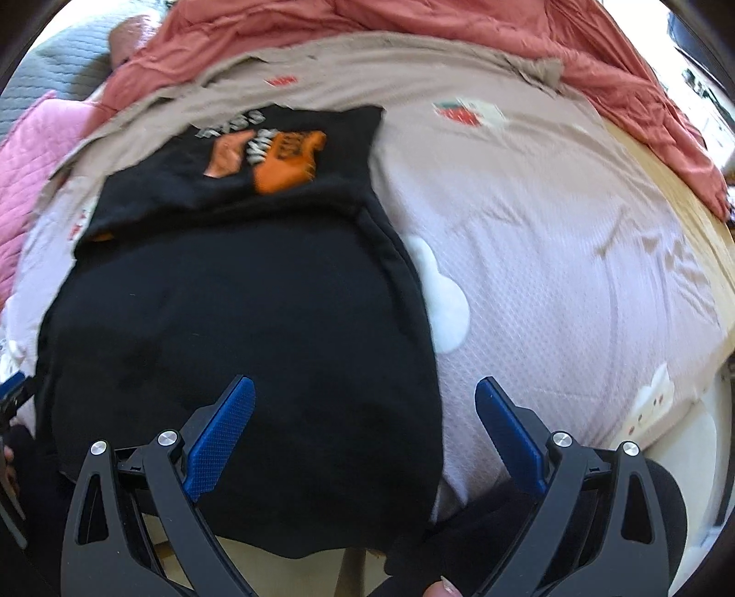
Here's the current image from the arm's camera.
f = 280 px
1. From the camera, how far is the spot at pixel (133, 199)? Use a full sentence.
The distance between the lens and the spot at pixel (133, 199) is 0.208 m.
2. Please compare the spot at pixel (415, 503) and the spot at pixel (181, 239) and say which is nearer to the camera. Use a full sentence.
Comparing how far the spot at pixel (415, 503) and the spot at pixel (181, 239) are from the camera, the nearer is the spot at pixel (415, 503).
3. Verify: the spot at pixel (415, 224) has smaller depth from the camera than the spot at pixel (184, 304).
No.
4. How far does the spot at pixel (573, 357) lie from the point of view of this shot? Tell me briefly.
The depth of the spot at pixel (573, 357) is 0.154 m.
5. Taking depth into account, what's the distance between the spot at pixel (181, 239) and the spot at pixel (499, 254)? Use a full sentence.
distance from the spot at pixel (181, 239) to the spot at pixel (499, 254) is roughly 0.259 m
